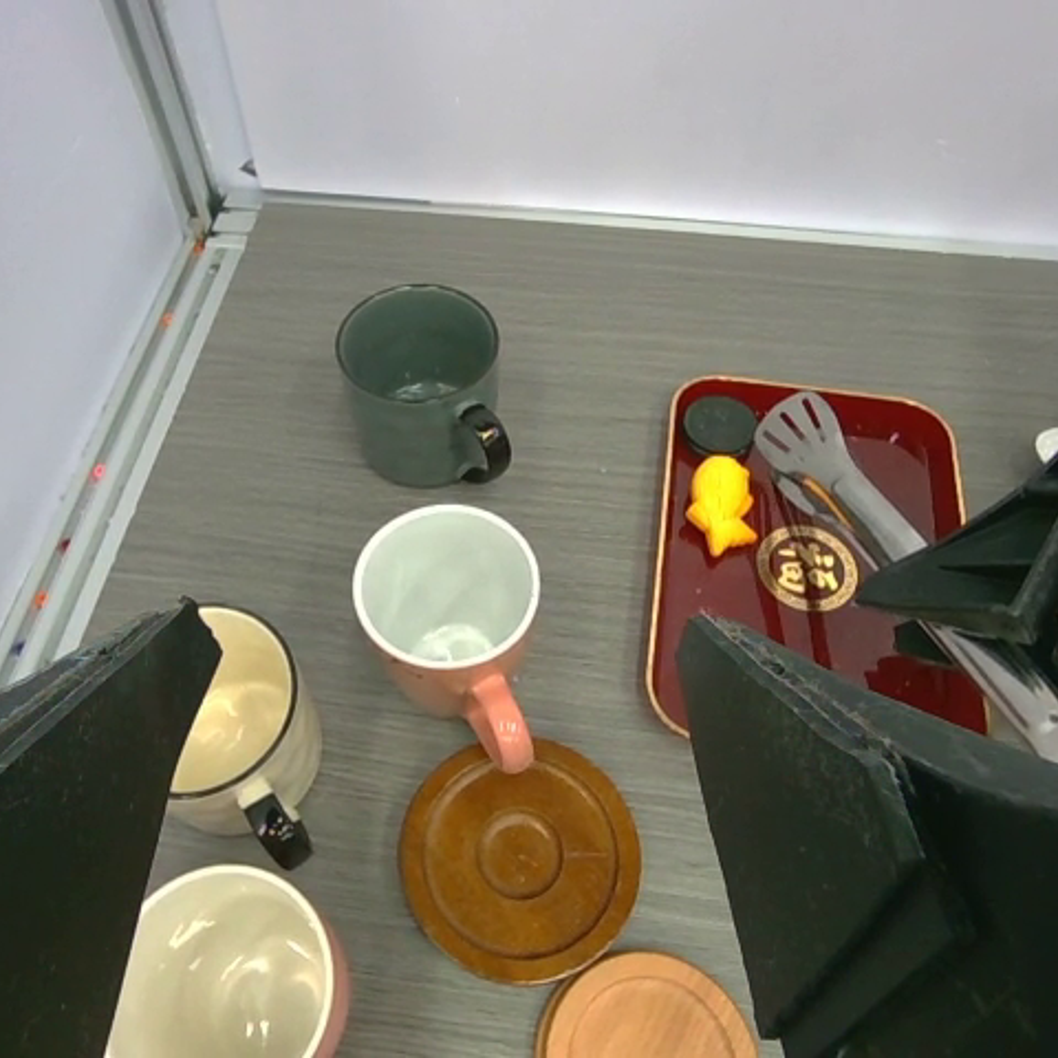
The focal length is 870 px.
Prompt: Suppose the fingers open to 200 millimetres. Is the dark mug at (417, 347) narrow enough to slip between them? Return JSON.
Response: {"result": true}

Prompt: Across the image, toward the dark mug at (417, 347), which way does the dark red tray at (790, 585) need to go? Left or right? Return JSON.
Response: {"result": "left"}

Prompt: Horizontally in the photo, is the path from the black round sweet to the dark mug at (417, 347) to the right or to the left? Return JSON.
Response: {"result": "left"}

Prompt: Imagine someone sliding the black round sweet over to the cream mug at (261, 695). Right or left, in the image? Return JSON.
Response: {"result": "left"}

Prompt: In the wrist camera image, which vertical direction is the dark red tray at (790, 585) from the dark mug at (417, 347)? Reply with down or up. Return JSON.
Response: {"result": "down"}

Prompt: Down or up: in the picture, where is the cream mug at (261, 695) compared with the black round sweet? Return JSON.
Response: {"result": "down"}

